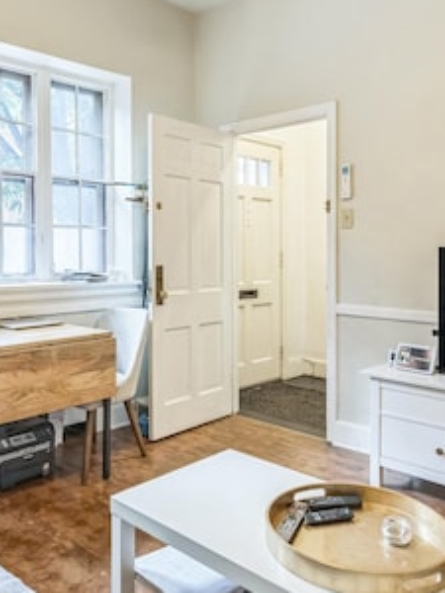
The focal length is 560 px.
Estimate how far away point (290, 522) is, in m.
1.467
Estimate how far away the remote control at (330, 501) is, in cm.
153.5
